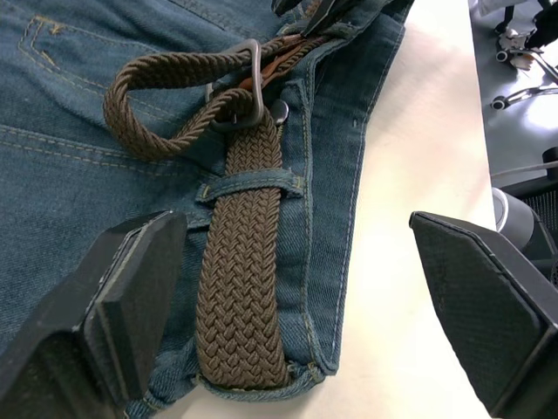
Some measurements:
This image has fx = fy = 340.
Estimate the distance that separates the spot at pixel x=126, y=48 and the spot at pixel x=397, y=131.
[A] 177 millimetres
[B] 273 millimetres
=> A
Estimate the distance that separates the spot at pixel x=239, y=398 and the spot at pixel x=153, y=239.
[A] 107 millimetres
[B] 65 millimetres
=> B
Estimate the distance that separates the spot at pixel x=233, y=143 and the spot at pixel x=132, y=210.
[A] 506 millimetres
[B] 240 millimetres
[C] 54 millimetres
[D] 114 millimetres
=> C
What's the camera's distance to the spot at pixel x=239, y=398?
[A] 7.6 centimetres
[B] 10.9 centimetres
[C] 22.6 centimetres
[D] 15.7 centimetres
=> B
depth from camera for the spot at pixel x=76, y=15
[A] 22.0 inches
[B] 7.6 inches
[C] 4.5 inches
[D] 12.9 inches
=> B
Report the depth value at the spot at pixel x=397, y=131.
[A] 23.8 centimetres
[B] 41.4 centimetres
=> A
